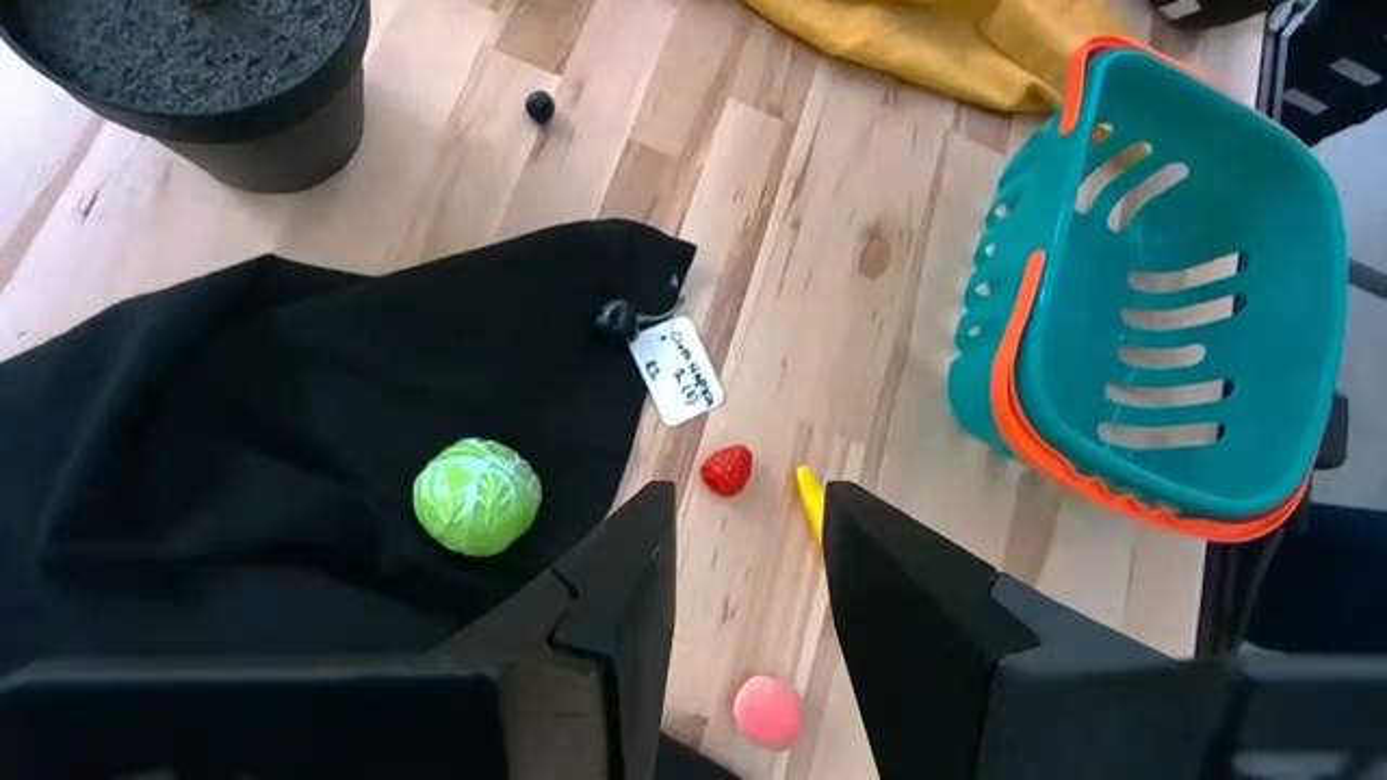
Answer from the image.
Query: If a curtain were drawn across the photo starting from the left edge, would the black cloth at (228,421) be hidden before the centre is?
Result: Yes
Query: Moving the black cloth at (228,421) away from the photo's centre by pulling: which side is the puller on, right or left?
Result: Left
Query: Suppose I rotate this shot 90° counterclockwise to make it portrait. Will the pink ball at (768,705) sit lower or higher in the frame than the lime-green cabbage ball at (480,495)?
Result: Higher
